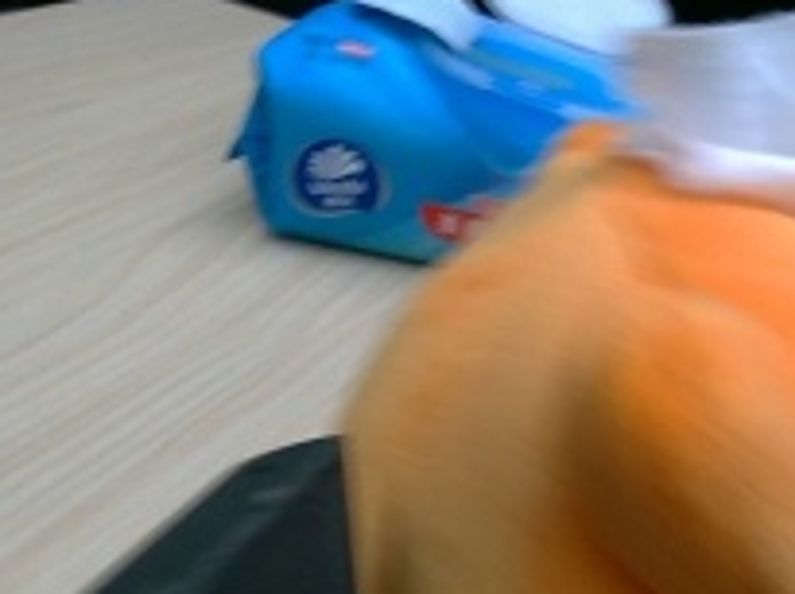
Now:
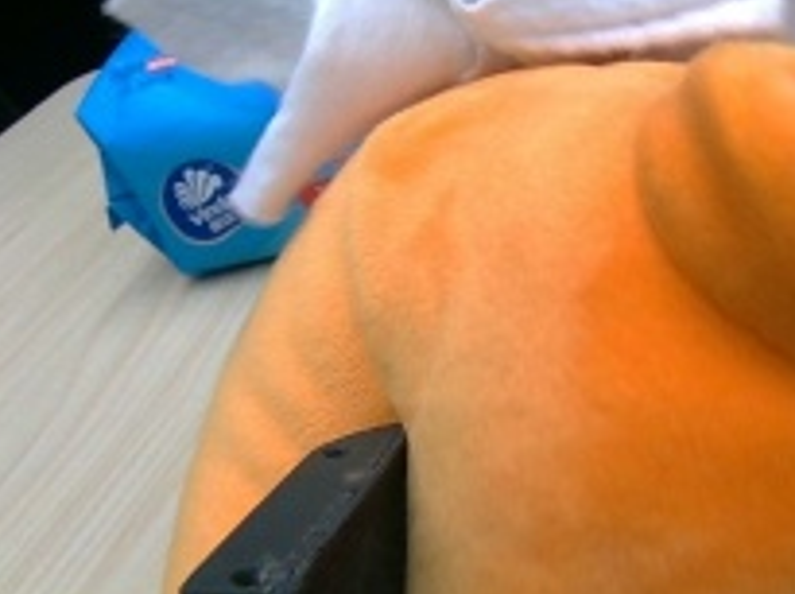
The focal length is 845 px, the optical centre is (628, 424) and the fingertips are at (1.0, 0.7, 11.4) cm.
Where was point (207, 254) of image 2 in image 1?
[303, 220]
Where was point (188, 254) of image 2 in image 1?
[284, 211]
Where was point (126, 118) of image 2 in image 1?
[302, 77]
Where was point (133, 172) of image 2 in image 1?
[283, 125]
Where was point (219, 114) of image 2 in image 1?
[393, 116]
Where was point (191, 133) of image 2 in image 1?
[359, 120]
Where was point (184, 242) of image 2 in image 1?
[288, 201]
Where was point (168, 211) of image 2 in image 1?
[293, 171]
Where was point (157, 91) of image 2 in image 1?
[342, 70]
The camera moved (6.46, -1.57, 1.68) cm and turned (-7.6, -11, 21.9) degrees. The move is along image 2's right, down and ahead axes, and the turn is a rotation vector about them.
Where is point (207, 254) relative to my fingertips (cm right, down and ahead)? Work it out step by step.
Match in image 1: (303, 220)
Lens distortion: small
Corrected for the turn = (303, 220) rotated by (7.6, 11, -21.9) degrees = (397, 220)
Shift in x = 397 - 207 = 190 px
Pixels from centre = 397 - 628 = -231 px
Depth = (focal length × move right - pixels from centre × move ahead) / shift = (845 × 6.46 - (-231) × 1.68) / 190 = (5458.7 - (-388.08)) / 190 = 5846.78 / 190 = 30.8 cm
Right of the camera ≈ -15.5 cm
Down from the camera ≈ -6.2 cm
Offset = (right, down, depth) - fingertips = (-15.5, -6.2, 30.8) - (1.0, 0.7, 11.4) = (-16.5, -6.9, 19.4) cm
Between the fingers? no
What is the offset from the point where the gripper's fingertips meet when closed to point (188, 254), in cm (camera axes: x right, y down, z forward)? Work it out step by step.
Match in image 1: (284, 211)
Lens distortion: small
Corrected for the turn = (284, 211) rotated by (7.6, 11, -21.9) degrees = (378, 219)
Shift in x = 378 - 188 = 190 px
Pixels from centre = 378 - 628 = -250 px
Depth = (focal length × move right - pixels from centre × move ahead) / shift = (845 × 6.46 - (-250) × 1.68) / 190 = (5458.7 - (-420)) / 190 = 5878.7 / 190 = 30.9 cm
Right of the camera = (x - centre x) × depth / focal length = (188 - 628) × 30.9 / 845 = -16.1 cm
Down from the camera = (y - centre y) × depth / focal length = (254 - 424) × 30.9 / 845 = -6.2 cm
Offset = (right, down, depth) - fingertips = (-16.1, -6.2, 30.9) - (1.0, 0.7, 11.4) = (-17.1, -6.9, 19.5) cm
Between the fingers? no
